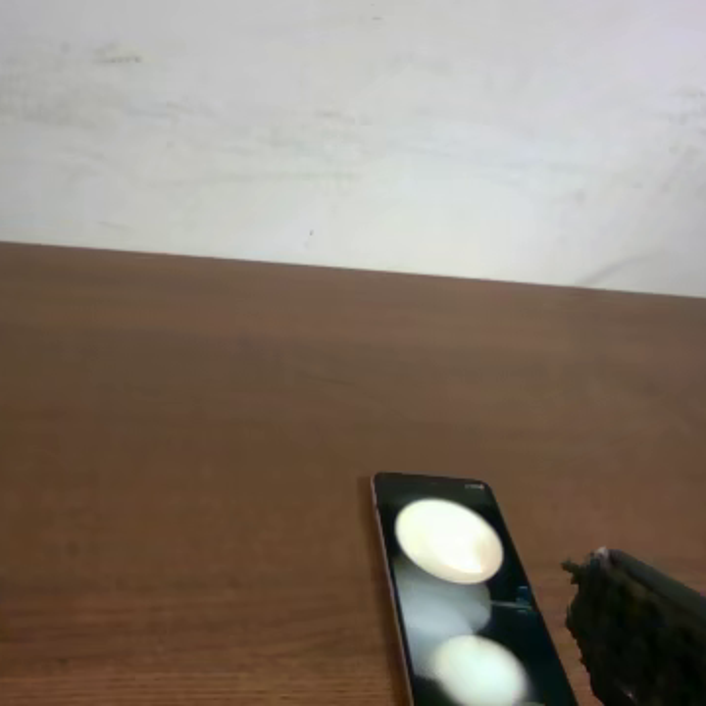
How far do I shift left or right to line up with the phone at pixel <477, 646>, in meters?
right: 0.08
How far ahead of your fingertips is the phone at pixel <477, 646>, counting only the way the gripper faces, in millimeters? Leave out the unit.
124
